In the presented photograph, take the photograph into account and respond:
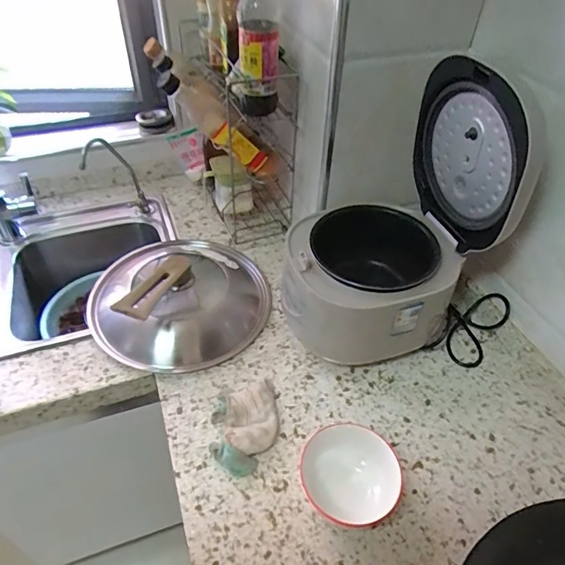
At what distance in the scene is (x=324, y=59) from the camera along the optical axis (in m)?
0.690

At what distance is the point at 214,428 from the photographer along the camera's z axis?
66.9 centimetres

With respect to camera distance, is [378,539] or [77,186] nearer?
[378,539]

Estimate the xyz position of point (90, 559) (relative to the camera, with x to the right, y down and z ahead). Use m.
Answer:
(-0.514, 0.744, 1.209)

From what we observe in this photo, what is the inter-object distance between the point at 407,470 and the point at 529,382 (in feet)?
0.903

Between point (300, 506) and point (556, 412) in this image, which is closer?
point (300, 506)

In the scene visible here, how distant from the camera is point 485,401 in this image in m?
0.714

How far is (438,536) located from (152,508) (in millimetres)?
803

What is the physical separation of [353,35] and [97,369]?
2.150ft

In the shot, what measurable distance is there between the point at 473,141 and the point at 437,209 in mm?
122

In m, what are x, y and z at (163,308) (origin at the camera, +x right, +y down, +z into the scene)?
(-0.219, 0.048, 0.832)

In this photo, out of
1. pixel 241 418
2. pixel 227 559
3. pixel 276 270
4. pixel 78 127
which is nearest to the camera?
pixel 227 559

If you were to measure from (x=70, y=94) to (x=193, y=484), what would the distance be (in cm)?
95.0

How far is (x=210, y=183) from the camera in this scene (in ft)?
3.320

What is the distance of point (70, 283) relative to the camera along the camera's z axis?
1030 millimetres

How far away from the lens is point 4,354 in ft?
2.538

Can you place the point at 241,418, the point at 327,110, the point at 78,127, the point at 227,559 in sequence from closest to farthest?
the point at 227,559
the point at 241,418
the point at 327,110
the point at 78,127

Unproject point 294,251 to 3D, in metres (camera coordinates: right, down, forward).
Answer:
(0.019, -0.050, 0.715)

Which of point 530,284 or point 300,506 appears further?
point 530,284

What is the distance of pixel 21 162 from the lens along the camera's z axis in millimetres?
956

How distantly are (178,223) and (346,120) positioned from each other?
461mm

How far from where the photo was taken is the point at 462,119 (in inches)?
25.74

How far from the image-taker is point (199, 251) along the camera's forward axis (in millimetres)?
907
